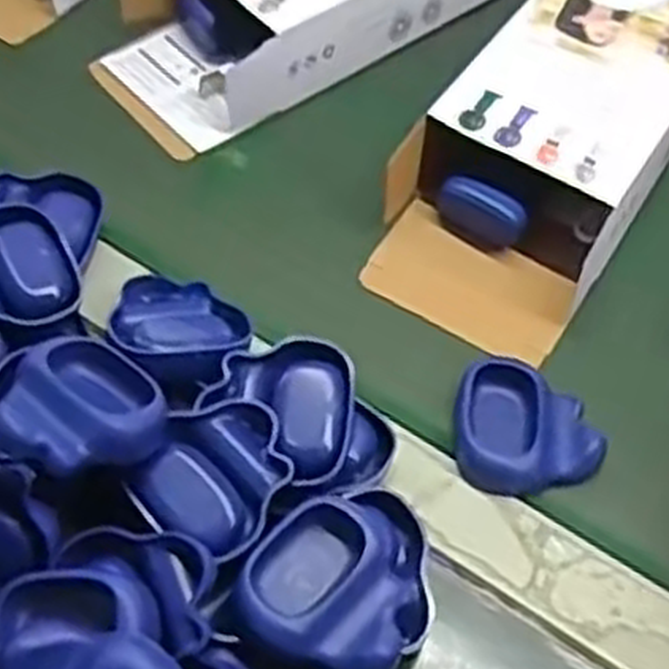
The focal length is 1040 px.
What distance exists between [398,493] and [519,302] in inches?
5.04

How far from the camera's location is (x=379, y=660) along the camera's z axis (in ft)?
1.226

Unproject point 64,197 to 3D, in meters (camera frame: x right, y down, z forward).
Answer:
(-0.129, -0.065, 0.486)

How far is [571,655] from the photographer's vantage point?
16.01 inches

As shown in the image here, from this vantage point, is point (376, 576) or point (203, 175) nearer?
point (376, 576)

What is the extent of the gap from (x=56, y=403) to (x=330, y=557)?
0.385 ft

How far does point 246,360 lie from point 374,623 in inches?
4.61

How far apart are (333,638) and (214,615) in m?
0.048

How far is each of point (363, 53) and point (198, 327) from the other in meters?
0.204

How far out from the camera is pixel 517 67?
0.508 metres

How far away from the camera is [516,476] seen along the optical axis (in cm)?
43.7

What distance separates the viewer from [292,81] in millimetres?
541

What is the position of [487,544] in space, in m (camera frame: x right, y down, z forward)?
(0.060, 0.083, 0.426)

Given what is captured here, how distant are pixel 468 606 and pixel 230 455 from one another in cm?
10.8

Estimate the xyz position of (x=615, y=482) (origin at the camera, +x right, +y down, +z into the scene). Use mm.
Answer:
(124, 65, 478)

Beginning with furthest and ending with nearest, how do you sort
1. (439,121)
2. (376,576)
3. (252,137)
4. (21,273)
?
(252,137) > (439,121) > (21,273) > (376,576)

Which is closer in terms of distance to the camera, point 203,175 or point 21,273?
point 21,273

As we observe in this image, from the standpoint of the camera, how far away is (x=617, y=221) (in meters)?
0.482

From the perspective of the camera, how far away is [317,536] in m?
0.399

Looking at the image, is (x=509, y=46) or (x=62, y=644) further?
(x=509, y=46)

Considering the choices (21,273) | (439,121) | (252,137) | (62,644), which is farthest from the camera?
(252,137)

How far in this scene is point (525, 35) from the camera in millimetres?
523

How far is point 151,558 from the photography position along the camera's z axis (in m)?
0.372
